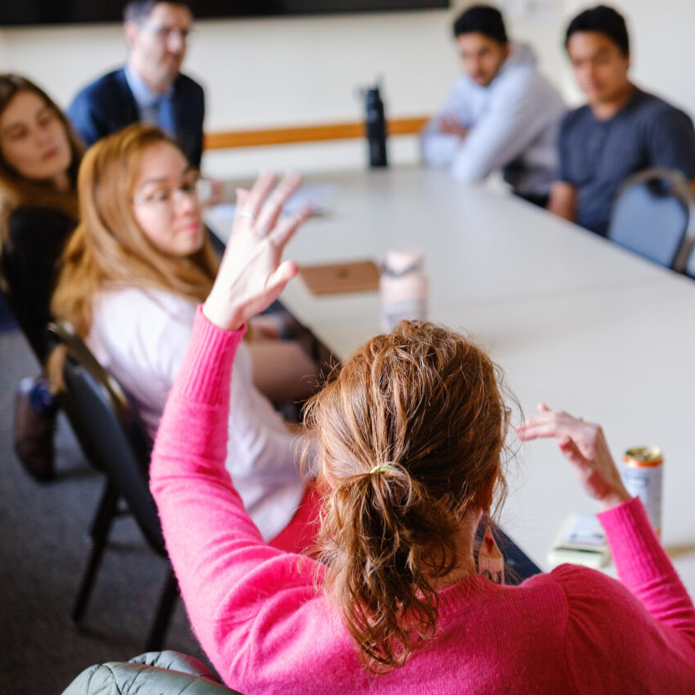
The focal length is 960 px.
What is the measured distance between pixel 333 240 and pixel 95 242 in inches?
44.2

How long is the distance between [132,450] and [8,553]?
3.87 feet

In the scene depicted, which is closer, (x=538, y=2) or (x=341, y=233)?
(x=341, y=233)

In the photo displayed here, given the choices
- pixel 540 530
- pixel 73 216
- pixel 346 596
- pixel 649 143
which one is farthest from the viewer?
pixel 649 143

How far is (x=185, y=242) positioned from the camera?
189 centimetres

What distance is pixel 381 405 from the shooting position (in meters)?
0.80

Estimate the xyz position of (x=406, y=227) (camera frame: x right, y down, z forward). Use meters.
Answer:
(0.18, -0.37, 2.92)

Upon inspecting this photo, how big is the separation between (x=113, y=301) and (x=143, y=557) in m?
1.01

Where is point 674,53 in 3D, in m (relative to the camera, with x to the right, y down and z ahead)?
(1.45, -1.31, 4.23)

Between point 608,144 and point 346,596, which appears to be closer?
point 346,596

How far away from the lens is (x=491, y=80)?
146 inches

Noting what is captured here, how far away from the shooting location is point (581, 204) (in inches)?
128

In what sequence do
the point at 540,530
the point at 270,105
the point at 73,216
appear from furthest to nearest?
the point at 270,105
the point at 73,216
the point at 540,530

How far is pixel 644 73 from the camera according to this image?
4506 mm

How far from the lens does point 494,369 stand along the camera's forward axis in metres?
0.89

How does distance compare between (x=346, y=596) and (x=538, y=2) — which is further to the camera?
(x=538, y=2)

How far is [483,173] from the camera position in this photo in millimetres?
3535

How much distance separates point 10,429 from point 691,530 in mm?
2639

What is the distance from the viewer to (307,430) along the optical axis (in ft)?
3.09

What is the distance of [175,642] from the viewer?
215 centimetres

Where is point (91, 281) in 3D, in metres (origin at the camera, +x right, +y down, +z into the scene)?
(-0.48, -0.12, 1.79)

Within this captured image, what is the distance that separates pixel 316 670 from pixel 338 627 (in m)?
0.04

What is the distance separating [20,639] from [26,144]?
125 centimetres
